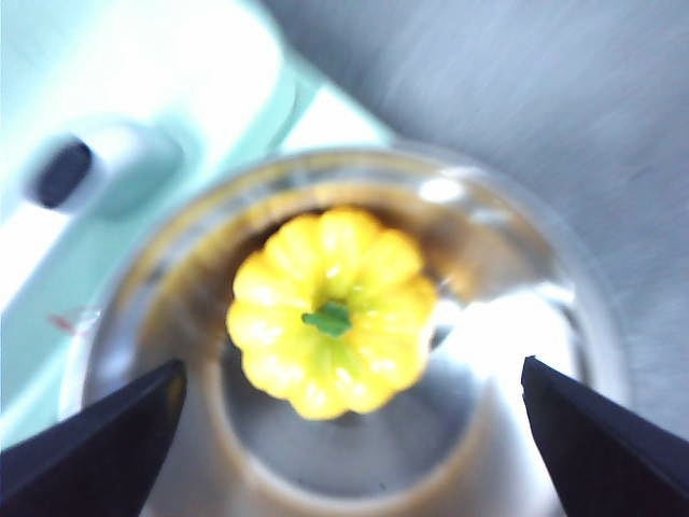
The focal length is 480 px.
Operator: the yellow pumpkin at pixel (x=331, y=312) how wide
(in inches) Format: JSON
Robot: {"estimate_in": 2.8}
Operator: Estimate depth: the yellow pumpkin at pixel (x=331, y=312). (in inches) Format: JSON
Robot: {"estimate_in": 6.6}
